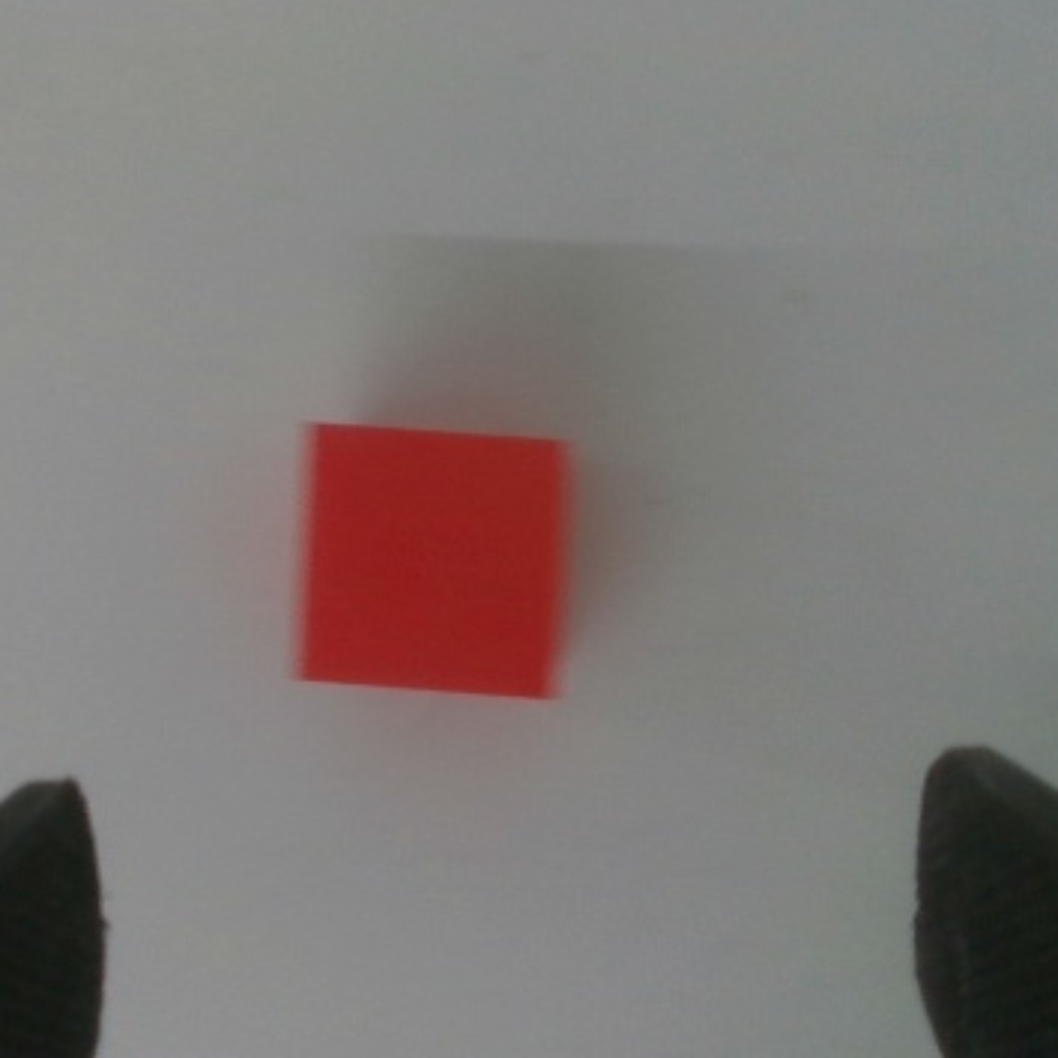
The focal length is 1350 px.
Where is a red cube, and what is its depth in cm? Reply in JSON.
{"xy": [434, 560], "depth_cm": 25.5}
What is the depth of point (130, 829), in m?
0.31
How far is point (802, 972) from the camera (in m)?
0.30
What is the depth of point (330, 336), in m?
0.31
